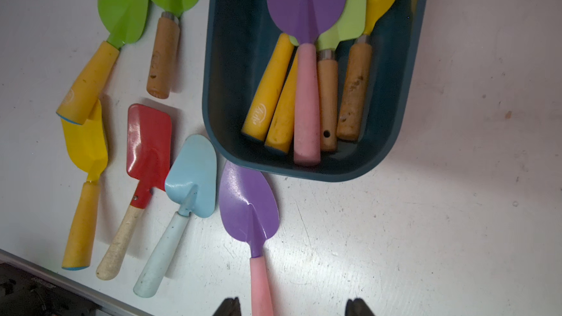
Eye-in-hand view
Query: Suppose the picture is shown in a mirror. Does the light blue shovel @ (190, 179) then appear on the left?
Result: No
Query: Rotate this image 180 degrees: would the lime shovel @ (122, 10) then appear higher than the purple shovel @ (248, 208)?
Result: No
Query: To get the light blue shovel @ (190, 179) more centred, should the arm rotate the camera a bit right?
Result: No
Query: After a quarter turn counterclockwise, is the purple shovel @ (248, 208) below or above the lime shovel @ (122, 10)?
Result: Above
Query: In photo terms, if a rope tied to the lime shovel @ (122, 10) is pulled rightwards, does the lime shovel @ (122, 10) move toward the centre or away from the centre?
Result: Toward the centre
